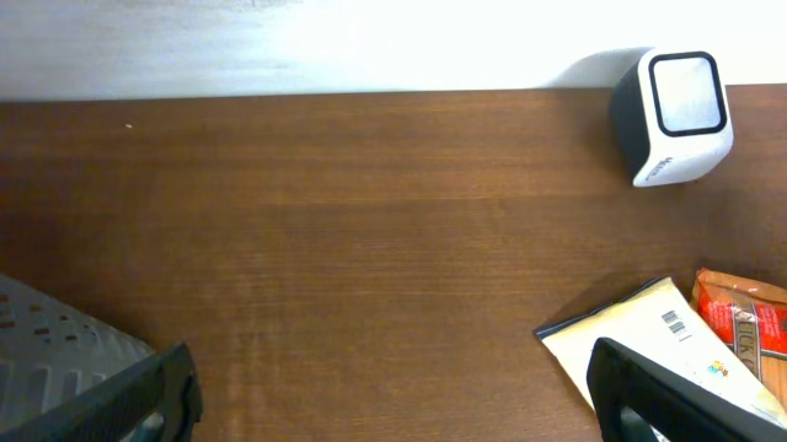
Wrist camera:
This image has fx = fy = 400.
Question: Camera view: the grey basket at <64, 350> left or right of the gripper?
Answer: left

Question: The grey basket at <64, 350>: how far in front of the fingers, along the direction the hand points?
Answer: 93 mm

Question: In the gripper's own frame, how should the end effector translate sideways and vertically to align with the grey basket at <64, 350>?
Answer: 182 mm left, 87 mm down

